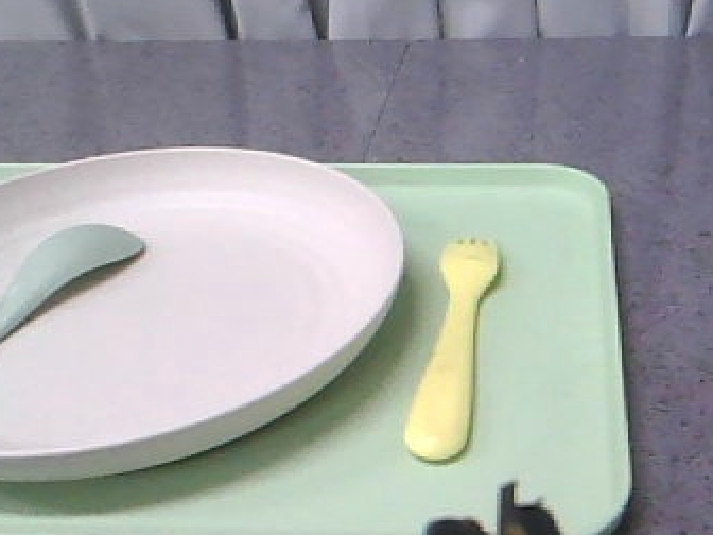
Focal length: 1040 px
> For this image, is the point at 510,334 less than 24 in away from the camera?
yes
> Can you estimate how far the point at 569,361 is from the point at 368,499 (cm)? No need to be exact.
roughly 10 cm
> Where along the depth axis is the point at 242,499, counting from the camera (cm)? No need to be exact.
Around 35 cm.
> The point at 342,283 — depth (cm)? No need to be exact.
46 cm from the camera.
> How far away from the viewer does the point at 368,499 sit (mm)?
343 mm or so.
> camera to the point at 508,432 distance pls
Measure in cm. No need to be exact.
The camera is 36 cm from the point at 508,432.
